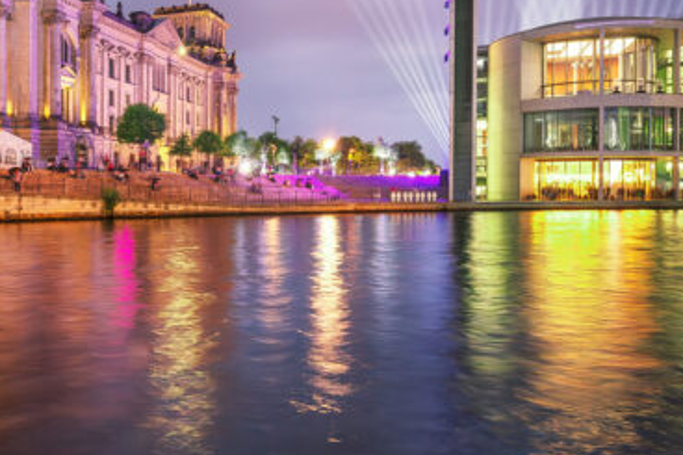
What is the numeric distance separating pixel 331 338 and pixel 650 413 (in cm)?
406

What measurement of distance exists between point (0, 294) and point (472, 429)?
1006 centimetres

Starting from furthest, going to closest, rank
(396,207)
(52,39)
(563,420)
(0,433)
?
(52,39) → (396,207) → (563,420) → (0,433)

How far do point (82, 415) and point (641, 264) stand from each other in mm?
18290

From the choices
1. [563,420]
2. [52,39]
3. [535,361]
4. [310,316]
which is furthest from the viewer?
[52,39]

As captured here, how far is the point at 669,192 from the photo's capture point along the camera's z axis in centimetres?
7297

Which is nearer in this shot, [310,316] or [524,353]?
[524,353]

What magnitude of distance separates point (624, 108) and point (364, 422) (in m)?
69.9

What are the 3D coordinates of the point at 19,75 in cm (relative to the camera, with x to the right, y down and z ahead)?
(-3307, -1552, 6452)

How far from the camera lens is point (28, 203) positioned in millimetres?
36508

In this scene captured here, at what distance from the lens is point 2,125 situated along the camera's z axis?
209 feet

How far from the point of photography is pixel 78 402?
22.1 feet

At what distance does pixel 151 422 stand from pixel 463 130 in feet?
212

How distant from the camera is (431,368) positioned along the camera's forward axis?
882 centimetres

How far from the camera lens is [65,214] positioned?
37.6 metres

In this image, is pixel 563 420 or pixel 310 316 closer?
pixel 563 420

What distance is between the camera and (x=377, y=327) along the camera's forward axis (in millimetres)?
11127

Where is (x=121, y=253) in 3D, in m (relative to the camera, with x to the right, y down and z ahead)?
(-7.00, 0.86, 21.04)

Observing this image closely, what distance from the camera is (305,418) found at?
666cm

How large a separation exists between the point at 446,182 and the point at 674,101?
22144 millimetres

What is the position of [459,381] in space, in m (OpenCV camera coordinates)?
(1.24, 1.69, 8.31)

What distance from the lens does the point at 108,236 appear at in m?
27.8

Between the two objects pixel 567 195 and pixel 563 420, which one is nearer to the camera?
pixel 563 420
